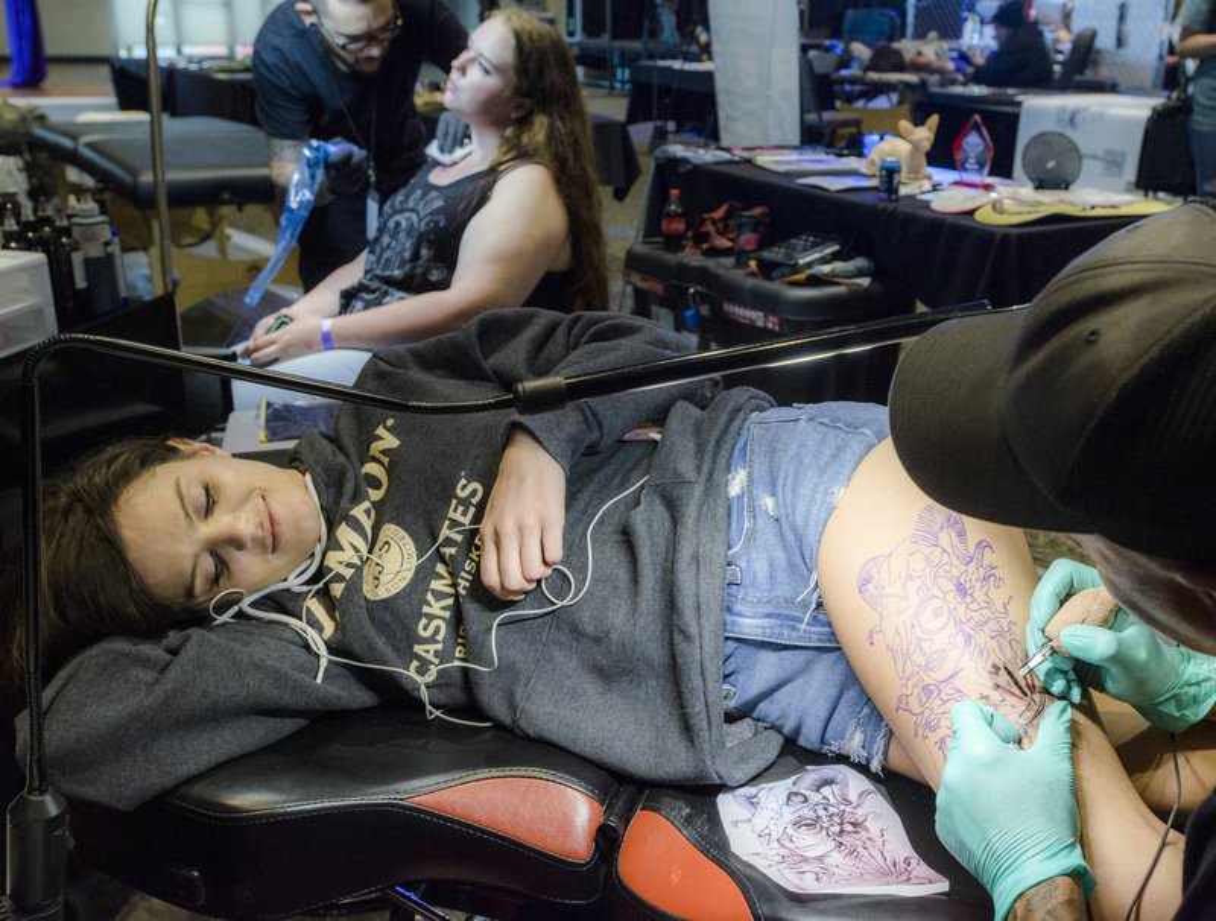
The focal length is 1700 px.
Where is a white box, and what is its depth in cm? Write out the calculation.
Position in the image: (1089, 134)
Edges: (1017, 122), (1142, 143)
Apparent span = √((1142 − 1017)² + (143 − 122)²) = 127 px
True span ≈ 36.6 cm
Distance from the camera = focal length × true span / apparent span = 1700 × 36.6 / 127 = 489.9 cm
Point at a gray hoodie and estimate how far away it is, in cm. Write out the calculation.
Position in the image: (438, 596)
Edges: (19, 730), (766, 401)
Apparent span = √((766 − 19)² + (730 − 401)²) = 816 px
True span ≈ 89.4 cm
Distance from the camera = focal length × true span / apparent span = 1700 × 89.4 / 816 = 186.2 cm
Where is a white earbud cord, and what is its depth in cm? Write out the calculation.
Position in the image: (397, 669)
Edges: (215, 620), (585, 593)
Apparent span = √((585 − 215)² + (620 − 593)²) = 371 px
True span ≈ 41.1 cm
Distance from the camera = focal length × true span / apparent span = 1700 × 41.1 / 371 = 188.3 cm
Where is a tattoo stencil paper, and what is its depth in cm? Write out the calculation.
Position in the image: (824, 836)
Edges: (718, 803), (946, 879)
Apparent span = √((946 − 718)² + (879 − 803)²) = 240 px
True span ≈ 24.0 cm
Distance from the camera = focal length × true span / apparent span = 1700 × 24.0 / 240 = 170.0 cm
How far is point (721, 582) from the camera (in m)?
1.813
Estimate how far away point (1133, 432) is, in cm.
118.4
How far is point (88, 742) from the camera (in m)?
1.700
